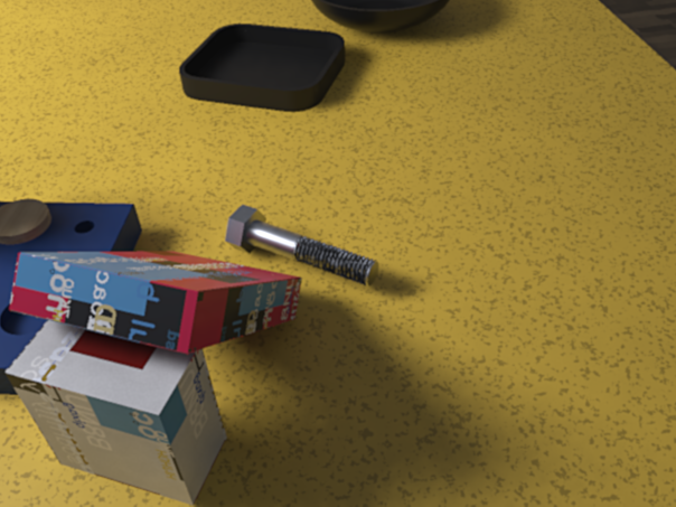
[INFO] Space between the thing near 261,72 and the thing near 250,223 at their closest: 14 cm
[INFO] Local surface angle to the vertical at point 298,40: 1 deg
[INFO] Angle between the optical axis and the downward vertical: 47 deg
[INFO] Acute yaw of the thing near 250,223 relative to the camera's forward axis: 59 deg
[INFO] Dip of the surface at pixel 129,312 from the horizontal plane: 48 deg
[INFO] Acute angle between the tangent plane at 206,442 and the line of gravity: 0 deg
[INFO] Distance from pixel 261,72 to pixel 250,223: 22 cm
